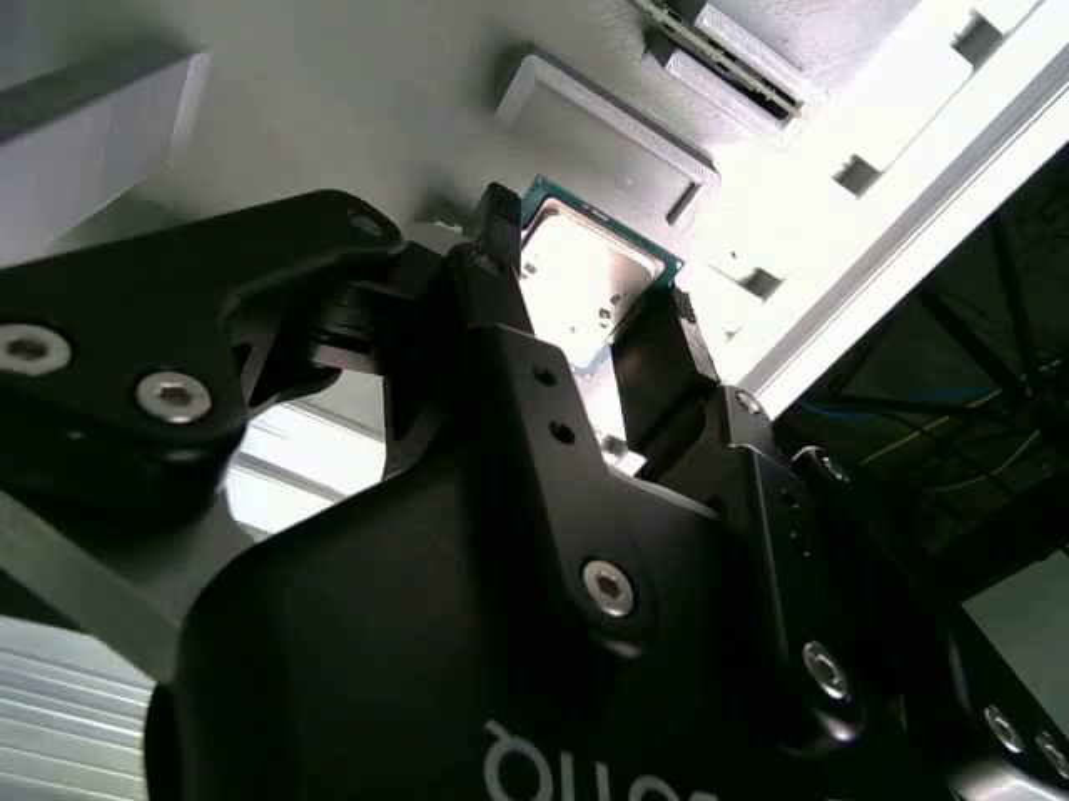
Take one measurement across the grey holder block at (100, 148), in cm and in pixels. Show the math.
True size ~ 2.9 cm
Opposite edges: (72, 67), (118, 196)
Apparent size = sqrt((118 - 72)**2 + (196 - 67)**2) = 137 px
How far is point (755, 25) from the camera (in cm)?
15.8
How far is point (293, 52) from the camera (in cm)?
16.2
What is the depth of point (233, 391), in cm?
7.0
